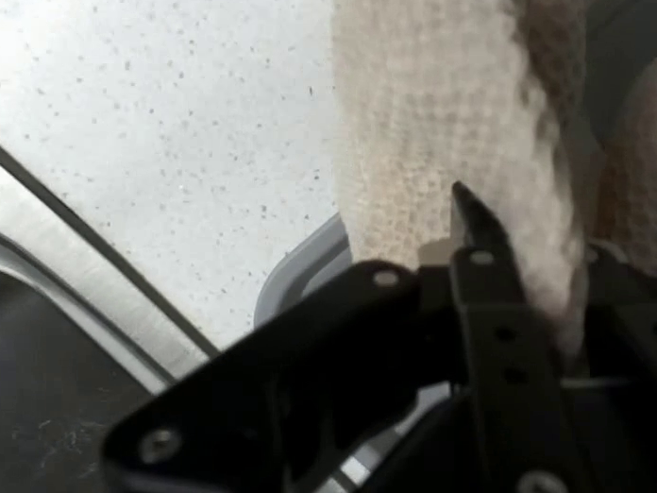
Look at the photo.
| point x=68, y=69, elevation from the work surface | 0.0cm |
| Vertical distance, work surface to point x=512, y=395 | 24.5cm |
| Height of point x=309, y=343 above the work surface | 22.7cm |
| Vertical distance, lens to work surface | 31.6cm |
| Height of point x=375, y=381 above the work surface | 21.7cm |
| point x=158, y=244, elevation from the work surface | 0.0cm |
